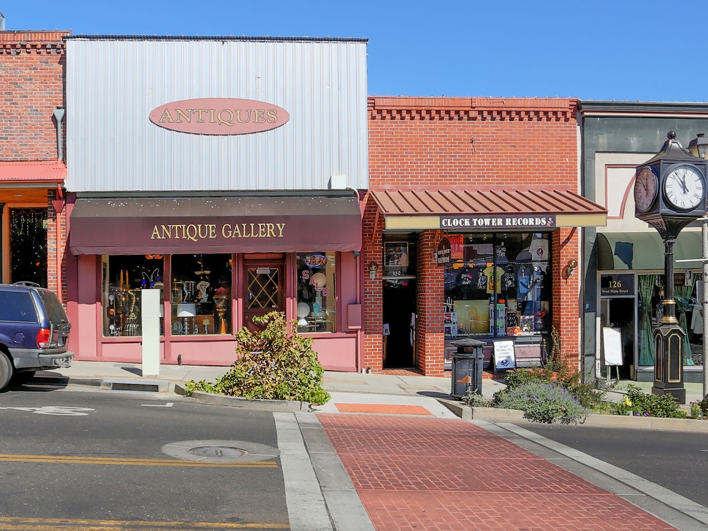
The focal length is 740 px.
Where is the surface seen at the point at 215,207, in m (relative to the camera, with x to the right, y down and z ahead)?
(-3.02, -1.27, 16.14)

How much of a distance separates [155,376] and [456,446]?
6.74m

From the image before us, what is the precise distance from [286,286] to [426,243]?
10.9 feet

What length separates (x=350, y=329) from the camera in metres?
16.8

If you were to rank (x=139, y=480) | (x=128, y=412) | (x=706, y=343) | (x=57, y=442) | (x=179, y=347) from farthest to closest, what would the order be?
1. (x=179, y=347)
2. (x=706, y=343)
3. (x=128, y=412)
4. (x=57, y=442)
5. (x=139, y=480)

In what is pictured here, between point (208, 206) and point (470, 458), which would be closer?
point (470, 458)

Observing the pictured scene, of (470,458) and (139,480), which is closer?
(139,480)

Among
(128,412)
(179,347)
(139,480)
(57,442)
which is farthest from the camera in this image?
(179,347)

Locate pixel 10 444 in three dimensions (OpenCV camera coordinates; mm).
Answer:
(-3788, 1969, 8146)

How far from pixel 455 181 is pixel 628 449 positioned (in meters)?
8.64

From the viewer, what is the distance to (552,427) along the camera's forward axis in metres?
11.8

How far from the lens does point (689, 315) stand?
58.4 feet

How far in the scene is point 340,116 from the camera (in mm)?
16846

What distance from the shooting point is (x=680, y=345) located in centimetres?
1387

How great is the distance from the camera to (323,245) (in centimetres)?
1589

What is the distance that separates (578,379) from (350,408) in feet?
14.5

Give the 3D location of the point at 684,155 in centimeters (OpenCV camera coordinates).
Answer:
(647, -216, 1439)

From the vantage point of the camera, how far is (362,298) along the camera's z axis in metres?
16.9

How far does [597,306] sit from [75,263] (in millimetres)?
11949

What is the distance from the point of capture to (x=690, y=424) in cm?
1222

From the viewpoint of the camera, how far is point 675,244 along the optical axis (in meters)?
17.1

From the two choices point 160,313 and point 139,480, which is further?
point 160,313

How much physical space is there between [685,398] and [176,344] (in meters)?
10.6
